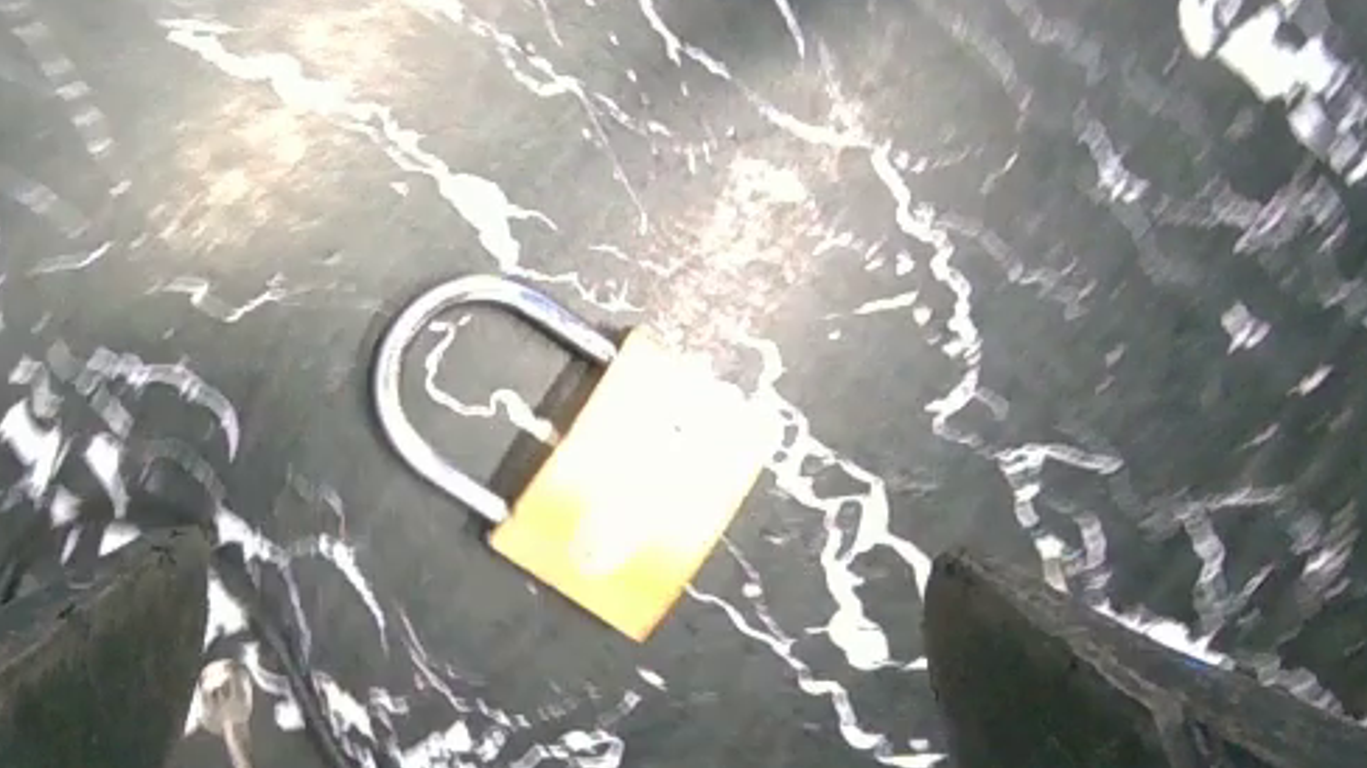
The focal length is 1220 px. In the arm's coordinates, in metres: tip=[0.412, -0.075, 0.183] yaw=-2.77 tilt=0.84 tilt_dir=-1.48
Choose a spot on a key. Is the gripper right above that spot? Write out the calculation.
Key: at (228, 688)
Going straight down, the gripper lands at: (376, 435)
Offset right in the picture ≈ -0.037 m
Offset up in the picture ≈ -0.063 m
Picture right, in the arm's axes = (cos(yaw), sin(yaw)) = (cos(-2.77), sin(-2.77)) = (-0.932, -0.363)
Picture up, in the arm's axes = (-sin(yaw), cos(yaw)) = (0.363, -0.932)
Move = offset right · picture right + offset up · picture up = -0.037 · (-0.932, -0.363) + (-0.063) · (0.363, -0.932) = (0.012, 0.072) m
New position = tip + move = (0.412, -0.075) + (0.012, 0.072) = (0.424, -0.003) m
Distance to move = √(0.012² + 0.072²) = 0.073 m
Lined up (within 0.02 m)? 0.073 ≥ 0.02, so no
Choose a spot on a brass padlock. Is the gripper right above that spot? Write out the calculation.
Brass padlock: at (623, 511)
Going straight down, the gripper lands at: (376, 435)
Offset right in the picture ≈ 0.061 m
Offset up in the picture ≈ -0.020 m
Picture right, in the arm's axes = (cos(yaw), sin(yaw)) = (cos(-2.77), sin(-2.77)) = (-0.932, -0.363)
Picture up, in the arm's axes = (-sin(yaw), cos(yaw)) = (0.363, -0.932)
Move = offset right · picture right + offset up · picture up = 0.061 · (-0.932, -0.363) + (-0.020) · (0.363, -0.932) = (-0.064, -0.004) m
New position = tip + move = (0.412, -0.075) + (-0.064, -0.004) = (0.348, -0.079) m
Distance to move = √((-0.064)² + (-0.004)²) = 0.064 m
Lined up (within 0.02 m)? 0.064 ≥ 0.02, so no
